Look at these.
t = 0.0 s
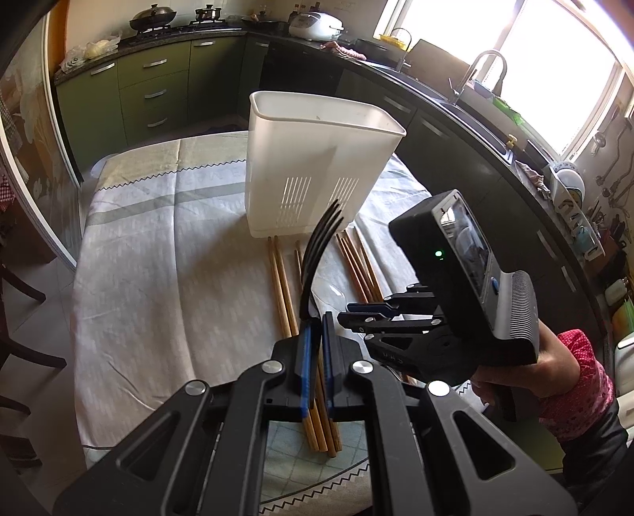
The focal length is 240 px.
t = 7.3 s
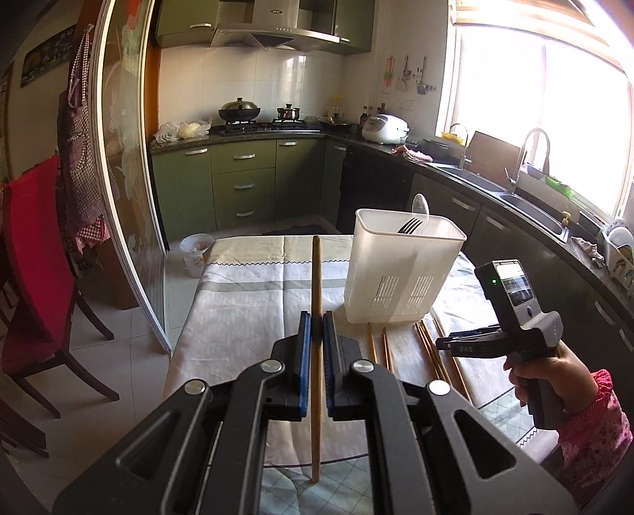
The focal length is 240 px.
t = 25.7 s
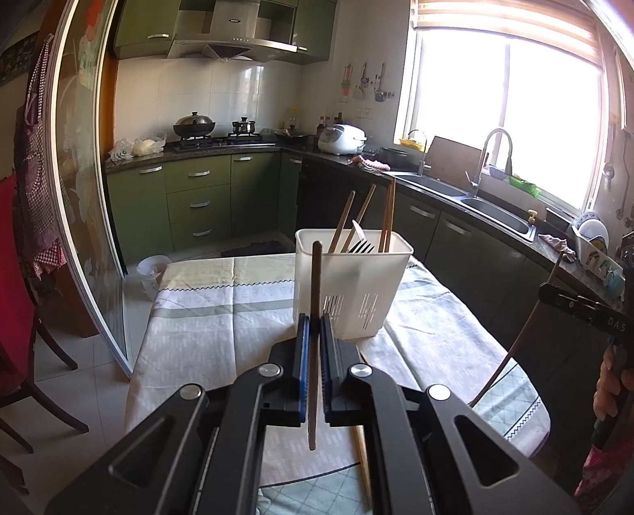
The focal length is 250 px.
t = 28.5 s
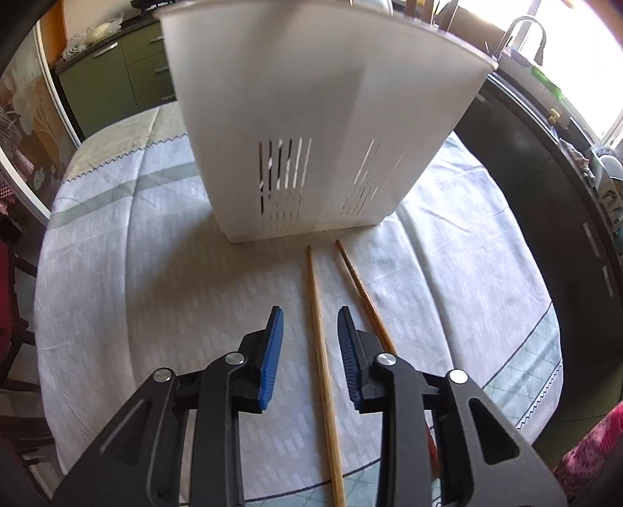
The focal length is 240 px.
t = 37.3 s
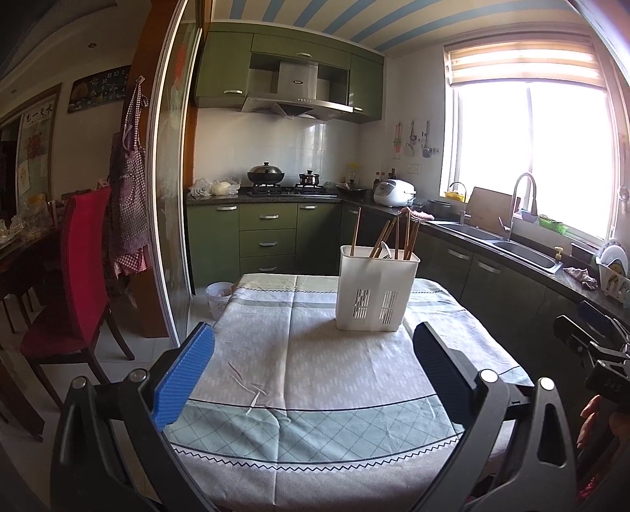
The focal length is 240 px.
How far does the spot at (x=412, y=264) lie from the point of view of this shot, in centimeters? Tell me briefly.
That's 40.3 cm.

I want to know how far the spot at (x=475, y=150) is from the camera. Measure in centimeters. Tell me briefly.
140.8 cm, roughly.

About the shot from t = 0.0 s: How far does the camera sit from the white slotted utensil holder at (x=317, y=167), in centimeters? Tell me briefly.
About 21.0 cm.

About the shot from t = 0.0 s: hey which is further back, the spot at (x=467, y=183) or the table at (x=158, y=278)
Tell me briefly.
The spot at (x=467, y=183) is more distant.

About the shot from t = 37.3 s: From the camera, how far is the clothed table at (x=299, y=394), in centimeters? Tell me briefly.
Close to 30.9 cm.

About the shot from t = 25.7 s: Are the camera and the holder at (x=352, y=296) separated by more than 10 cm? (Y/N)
Y.

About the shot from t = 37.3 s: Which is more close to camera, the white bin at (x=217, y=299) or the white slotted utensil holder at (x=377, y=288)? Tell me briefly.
Should be the white slotted utensil holder.

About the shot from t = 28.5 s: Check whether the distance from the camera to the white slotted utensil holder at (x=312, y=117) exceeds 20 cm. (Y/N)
N.

